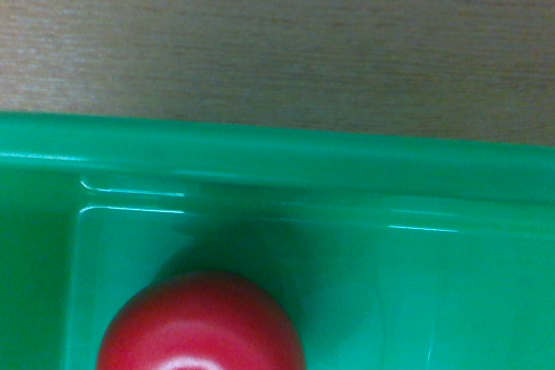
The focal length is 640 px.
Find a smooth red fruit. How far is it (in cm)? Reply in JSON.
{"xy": [201, 358], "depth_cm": 21.1}
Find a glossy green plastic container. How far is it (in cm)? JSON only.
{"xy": [430, 266], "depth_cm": 27.4}
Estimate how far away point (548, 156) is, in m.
0.147
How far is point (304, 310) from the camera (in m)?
0.277
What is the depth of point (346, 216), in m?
0.272
